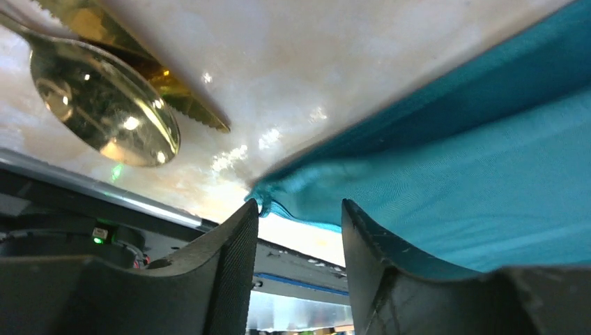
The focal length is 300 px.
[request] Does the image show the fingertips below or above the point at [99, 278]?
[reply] above
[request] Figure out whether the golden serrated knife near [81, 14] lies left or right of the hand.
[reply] left
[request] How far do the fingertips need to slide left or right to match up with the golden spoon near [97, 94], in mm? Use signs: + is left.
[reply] 58
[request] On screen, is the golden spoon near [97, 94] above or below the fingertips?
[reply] above
